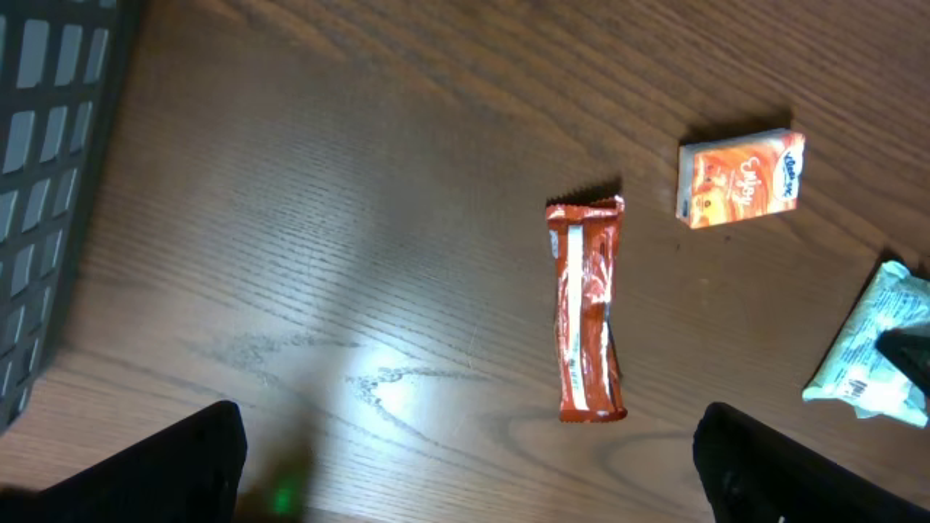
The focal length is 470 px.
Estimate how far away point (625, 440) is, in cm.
40.4
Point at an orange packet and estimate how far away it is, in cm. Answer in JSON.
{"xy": [741, 172], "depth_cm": 29.6}
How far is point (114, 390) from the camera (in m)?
0.339
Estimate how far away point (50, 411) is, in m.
0.339
